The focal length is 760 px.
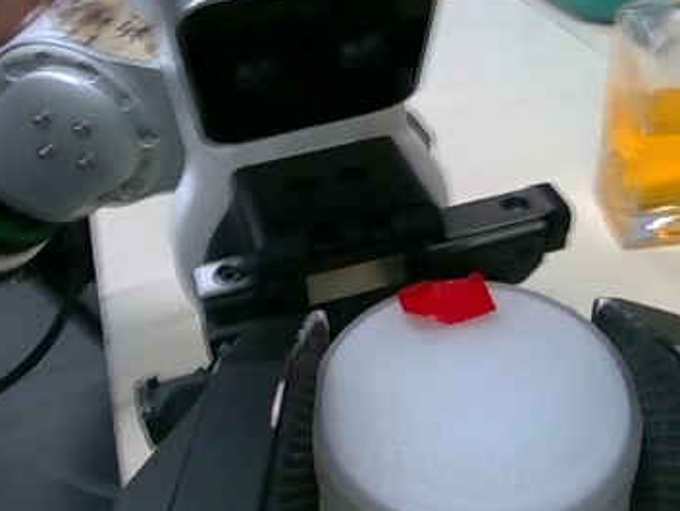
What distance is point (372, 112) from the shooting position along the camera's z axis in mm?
147

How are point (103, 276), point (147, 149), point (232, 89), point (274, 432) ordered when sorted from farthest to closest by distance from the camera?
point (103, 276)
point (147, 149)
point (232, 89)
point (274, 432)

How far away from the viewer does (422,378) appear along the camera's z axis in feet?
0.283

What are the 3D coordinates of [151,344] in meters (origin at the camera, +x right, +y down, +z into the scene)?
(-0.091, 0.043, 0.373)

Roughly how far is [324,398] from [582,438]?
0.095ft

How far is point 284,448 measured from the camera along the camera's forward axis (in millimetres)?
71

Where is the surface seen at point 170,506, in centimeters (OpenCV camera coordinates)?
(-1.4, 2.1, 6.2)

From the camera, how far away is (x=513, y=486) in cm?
7.4

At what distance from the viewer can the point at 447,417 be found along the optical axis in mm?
82

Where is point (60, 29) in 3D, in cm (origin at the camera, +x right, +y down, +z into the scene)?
(-7.9, -6.4, 22.0)

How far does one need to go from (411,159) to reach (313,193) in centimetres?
2.3

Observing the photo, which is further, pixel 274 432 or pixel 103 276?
pixel 103 276

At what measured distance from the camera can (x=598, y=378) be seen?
0.083 m

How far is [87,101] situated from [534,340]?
0.547 ft

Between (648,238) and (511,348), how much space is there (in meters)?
0.339

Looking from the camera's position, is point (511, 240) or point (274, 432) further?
point (511, 240)

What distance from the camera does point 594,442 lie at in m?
0.077

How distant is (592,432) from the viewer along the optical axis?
3.06 inches

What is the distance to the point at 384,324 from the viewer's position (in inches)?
3.69

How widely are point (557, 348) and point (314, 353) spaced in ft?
0.095

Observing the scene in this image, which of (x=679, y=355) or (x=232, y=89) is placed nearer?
(x=679, y=355)

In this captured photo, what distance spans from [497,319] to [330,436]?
26 mm

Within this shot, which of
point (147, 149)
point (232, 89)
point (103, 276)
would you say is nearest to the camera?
point (232, 89)
